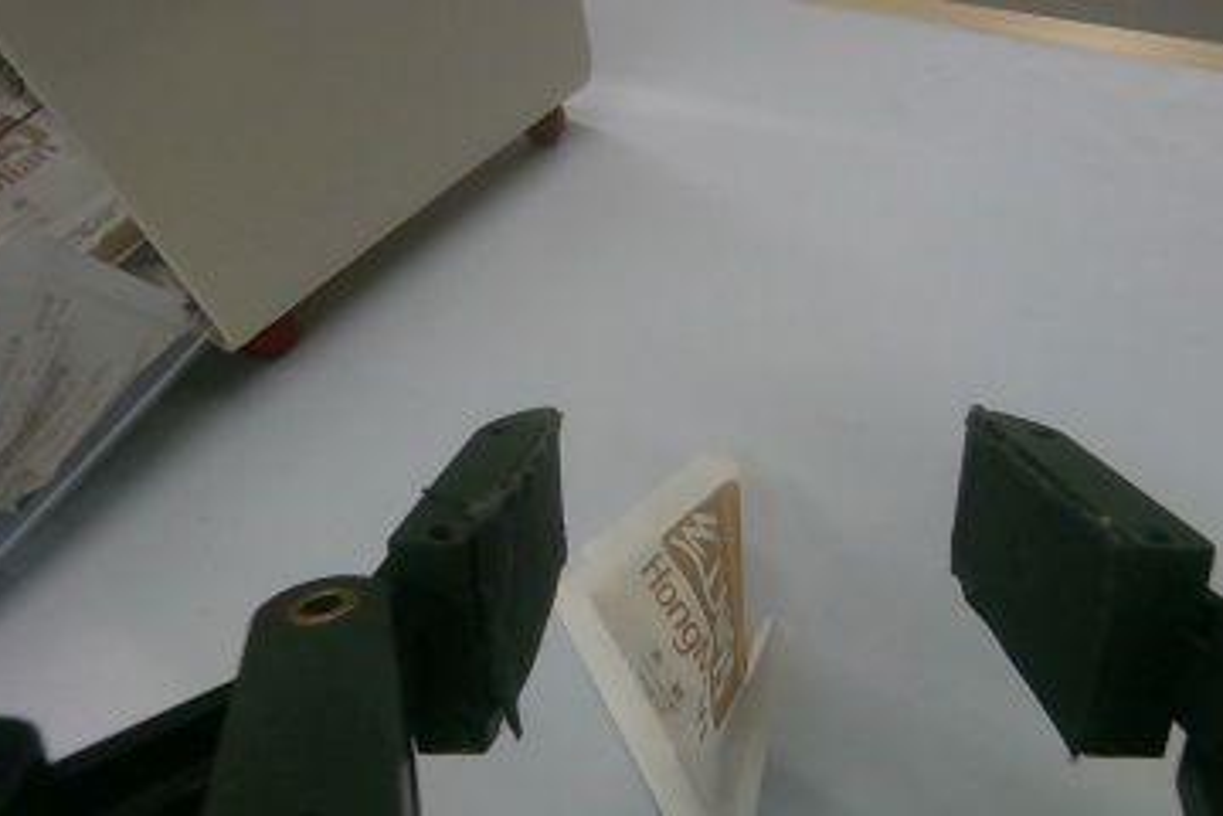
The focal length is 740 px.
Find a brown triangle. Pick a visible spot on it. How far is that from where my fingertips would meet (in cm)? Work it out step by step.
Where the fingertips would meet: pixel (750, 450), depth: about 11.2 cm
Brown triangle: pixel (687, 627), depth: about 13.5 cm
Ahead = object depth - fingertip depth = 13.5 - 11.2 = 2.3 cm
Right of the fingertips: about -1.0 cm
Down from the fingertips: about 3.4 cm
Total distance = sqrt(ahead^2 + right^2 + down^2) = sqrt(2.3^2 + (-1.0)^2 + 3.4^2) = 4.2 cm
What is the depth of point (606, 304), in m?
0.213
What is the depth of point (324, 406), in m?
0.195
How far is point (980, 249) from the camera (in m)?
0.220
